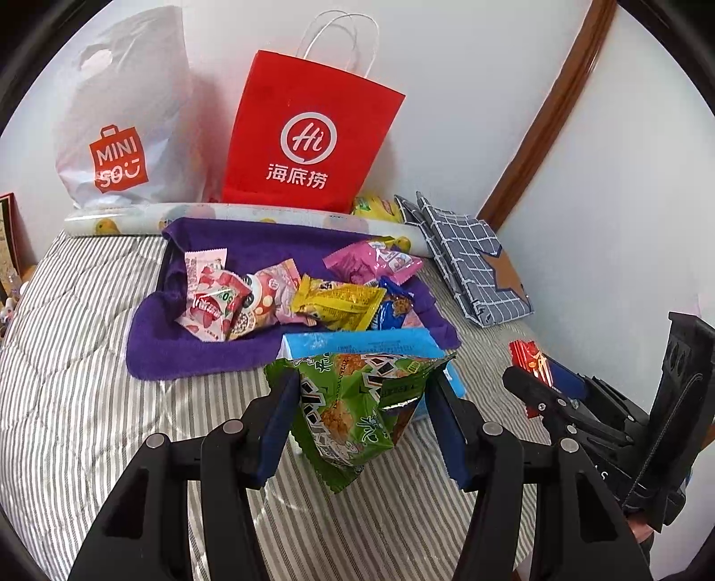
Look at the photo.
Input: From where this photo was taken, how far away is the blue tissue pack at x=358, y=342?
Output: about 23 centimetres
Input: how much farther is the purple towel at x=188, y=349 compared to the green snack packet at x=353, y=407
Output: about 8 centimetres
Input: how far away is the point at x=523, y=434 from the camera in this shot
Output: about 30 centimetres
